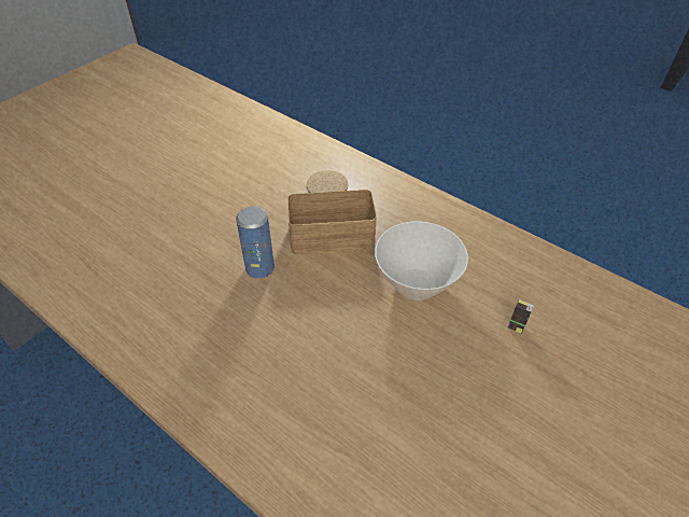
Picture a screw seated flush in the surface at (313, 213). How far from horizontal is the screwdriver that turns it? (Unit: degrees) Roughly 0 degrees.
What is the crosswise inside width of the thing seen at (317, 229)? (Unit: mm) Roughly 82mm.
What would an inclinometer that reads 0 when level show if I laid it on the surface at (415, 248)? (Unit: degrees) Roughly 61 degrees.
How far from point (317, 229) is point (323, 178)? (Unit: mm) Roughly 222mm.
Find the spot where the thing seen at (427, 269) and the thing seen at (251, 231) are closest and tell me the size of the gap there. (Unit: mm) Roughly 181mm.
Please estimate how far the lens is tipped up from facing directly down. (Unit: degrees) Roughly 42 degrees.
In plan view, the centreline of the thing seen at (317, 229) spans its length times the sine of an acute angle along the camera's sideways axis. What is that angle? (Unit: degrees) Roughly 84 degrees.
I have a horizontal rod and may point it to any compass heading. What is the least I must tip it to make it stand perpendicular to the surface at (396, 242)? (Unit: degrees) Roughly 26 degrees.
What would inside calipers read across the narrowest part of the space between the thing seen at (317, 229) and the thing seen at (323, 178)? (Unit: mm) Roughly 66mm.
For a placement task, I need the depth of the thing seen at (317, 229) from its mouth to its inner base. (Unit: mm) Roughly 75mm.
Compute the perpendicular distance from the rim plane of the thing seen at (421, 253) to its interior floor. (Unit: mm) Roughly 80mm.
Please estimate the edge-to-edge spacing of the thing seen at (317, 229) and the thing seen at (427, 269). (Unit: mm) Roughly 39mm.
